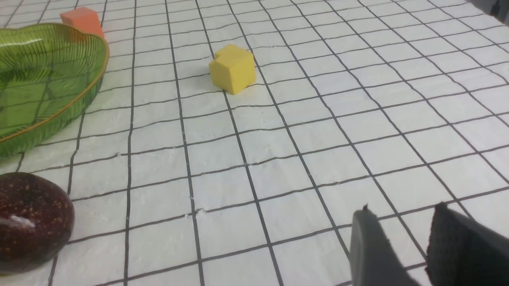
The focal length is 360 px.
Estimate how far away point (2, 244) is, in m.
0.22
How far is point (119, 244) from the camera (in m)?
0.26
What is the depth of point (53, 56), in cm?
45.3
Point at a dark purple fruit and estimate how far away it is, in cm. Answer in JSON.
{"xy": [36, 205], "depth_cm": 23.0}
